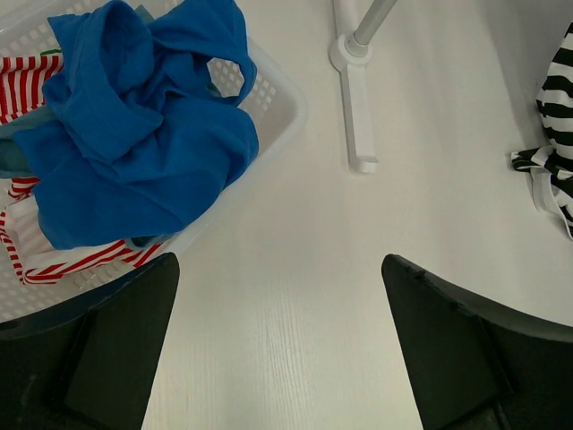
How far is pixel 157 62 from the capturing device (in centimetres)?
32.3

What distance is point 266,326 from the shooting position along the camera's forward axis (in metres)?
0.406

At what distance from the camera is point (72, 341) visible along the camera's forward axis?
0.075 metres

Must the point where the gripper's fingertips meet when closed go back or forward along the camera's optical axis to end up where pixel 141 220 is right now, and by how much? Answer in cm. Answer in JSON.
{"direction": "forward", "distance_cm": 14.8}

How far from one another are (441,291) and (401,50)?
1.796 ft

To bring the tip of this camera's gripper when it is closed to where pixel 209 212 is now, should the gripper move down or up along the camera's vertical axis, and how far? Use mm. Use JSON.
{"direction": "up", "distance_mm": 24}

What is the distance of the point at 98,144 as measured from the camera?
26.8 centimetres

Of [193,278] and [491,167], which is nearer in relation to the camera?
[193,278]

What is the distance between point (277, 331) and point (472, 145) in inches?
15.91

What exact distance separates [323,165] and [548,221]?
0.369m

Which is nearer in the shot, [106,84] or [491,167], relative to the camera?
[106,84]

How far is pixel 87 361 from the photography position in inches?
3.17

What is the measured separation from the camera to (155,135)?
0.295 metres

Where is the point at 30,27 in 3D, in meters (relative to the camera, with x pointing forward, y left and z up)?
(0.325, 0.242, 0.179)

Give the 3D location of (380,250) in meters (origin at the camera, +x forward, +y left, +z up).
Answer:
(0.460, -0.123, -0.042)

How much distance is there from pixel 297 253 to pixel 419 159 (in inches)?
9.17

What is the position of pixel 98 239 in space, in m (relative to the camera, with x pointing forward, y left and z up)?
(0.287, 0.157, -0.018)

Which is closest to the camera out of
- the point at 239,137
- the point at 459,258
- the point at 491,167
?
the point at 239,137

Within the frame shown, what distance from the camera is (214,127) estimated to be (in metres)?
0.294

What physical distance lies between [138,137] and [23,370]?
24.4 cm

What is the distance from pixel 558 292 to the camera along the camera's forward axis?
50.9cm

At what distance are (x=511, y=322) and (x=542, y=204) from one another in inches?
22.69

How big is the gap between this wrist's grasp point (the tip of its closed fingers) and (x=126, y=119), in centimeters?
19.5

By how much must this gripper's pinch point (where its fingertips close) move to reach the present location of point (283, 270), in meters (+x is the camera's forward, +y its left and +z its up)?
(0.276, 0.004, -0.044)

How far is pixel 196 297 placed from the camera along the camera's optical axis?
1.299ft

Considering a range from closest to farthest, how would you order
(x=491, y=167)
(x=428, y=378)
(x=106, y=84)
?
(x=428, y=378)
(x=106, y=84)
(x=491, y=167)
